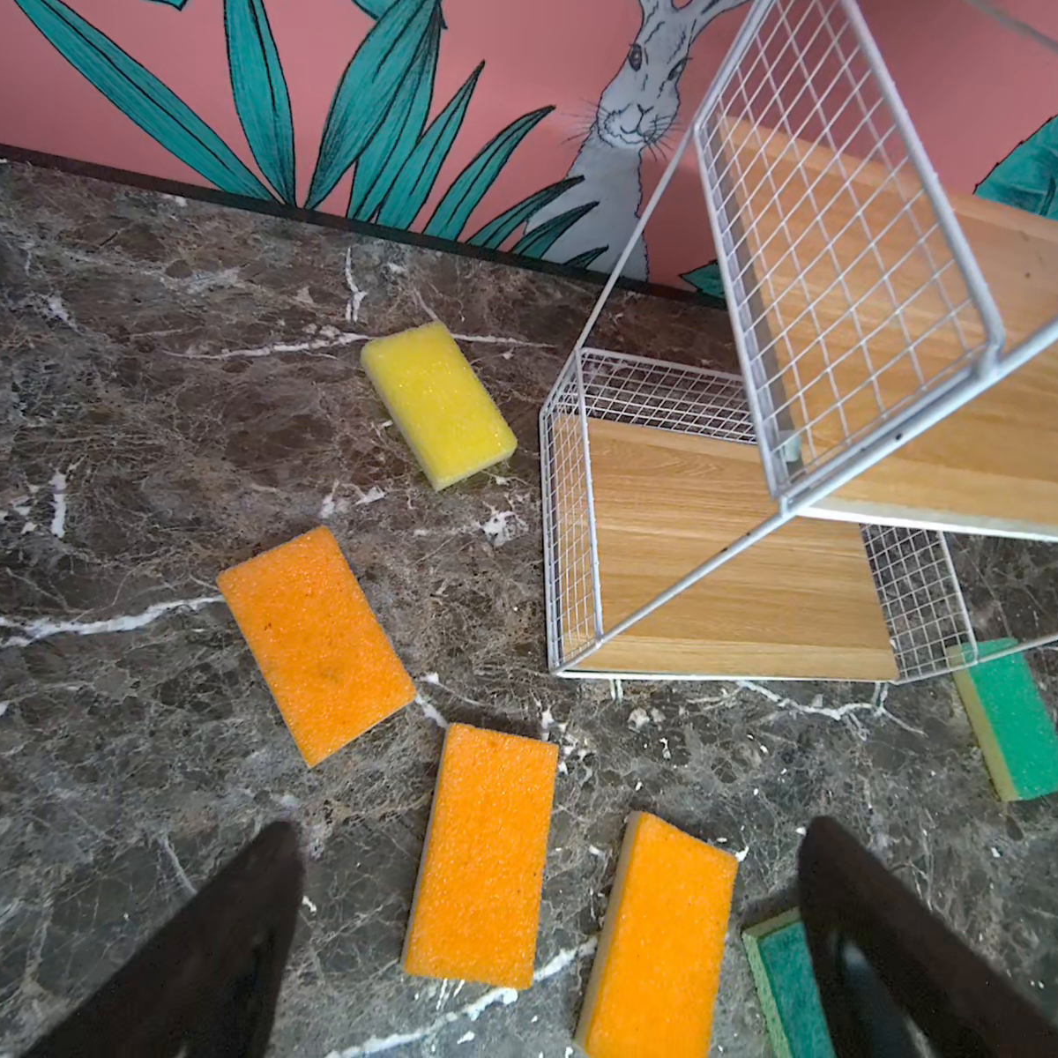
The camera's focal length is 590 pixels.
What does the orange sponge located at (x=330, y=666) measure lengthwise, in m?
My estimate is 0.115 metres.
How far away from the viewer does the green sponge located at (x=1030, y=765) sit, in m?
I'd estimate 0.482 metres.
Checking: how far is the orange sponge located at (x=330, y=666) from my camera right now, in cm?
I'd estimate 34.3 centimetres.
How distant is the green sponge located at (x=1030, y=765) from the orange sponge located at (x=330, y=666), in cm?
About 54.8 centimetres apart.
